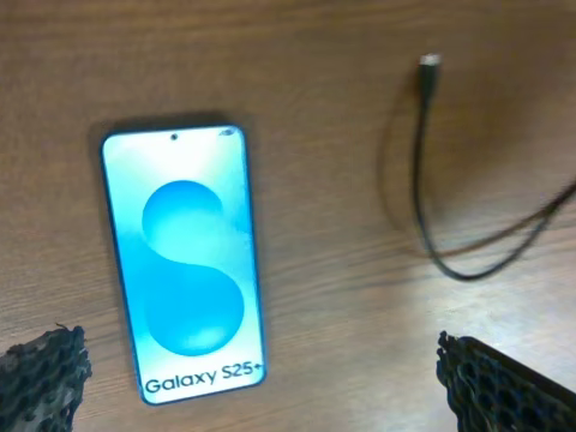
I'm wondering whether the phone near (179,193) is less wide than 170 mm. Yes
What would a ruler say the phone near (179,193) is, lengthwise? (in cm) 15.6 cm
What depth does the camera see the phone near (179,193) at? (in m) 0.209 m
